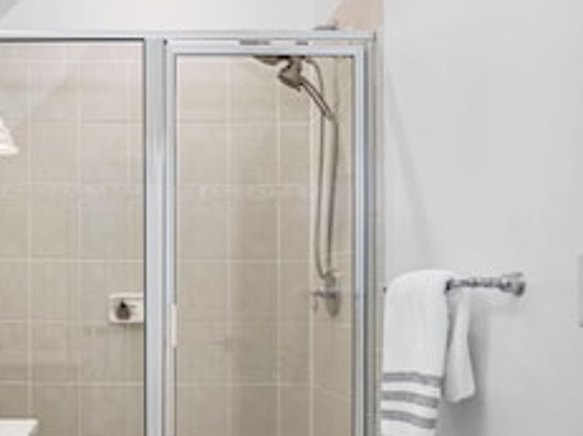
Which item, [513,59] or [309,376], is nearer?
[513,59]

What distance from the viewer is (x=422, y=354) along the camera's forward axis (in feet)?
5.43

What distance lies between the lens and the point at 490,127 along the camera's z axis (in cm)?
166

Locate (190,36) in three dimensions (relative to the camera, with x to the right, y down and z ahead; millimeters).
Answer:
(-320, -542, 2382)

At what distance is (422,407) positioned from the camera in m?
1.64

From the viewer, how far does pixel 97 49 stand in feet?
7.70

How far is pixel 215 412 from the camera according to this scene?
2360 mm

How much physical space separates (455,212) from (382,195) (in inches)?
20.2

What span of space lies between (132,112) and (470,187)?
1104 millimetres

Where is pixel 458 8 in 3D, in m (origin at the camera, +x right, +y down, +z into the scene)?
(0.34, -0.44, 1.83)

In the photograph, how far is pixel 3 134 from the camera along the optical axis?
7.75ft

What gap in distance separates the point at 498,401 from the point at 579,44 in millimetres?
675

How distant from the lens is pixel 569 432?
4.34 ft

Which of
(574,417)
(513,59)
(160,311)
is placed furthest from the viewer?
(160,311)

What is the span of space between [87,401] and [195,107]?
0.99 meters

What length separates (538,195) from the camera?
1457mm

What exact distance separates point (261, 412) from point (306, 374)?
191mm

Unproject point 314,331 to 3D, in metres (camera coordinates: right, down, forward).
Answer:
(0.06, 0.37, 2.45)

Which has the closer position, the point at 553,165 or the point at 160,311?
the point at 553,165

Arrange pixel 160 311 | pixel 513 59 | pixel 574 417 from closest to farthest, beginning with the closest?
pixel 574 417 < pixel 513 59 < pixel 160 311

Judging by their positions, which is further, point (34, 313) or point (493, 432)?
point (34, 313)

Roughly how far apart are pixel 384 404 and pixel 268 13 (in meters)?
1.89

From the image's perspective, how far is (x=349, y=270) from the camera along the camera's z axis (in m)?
2.39
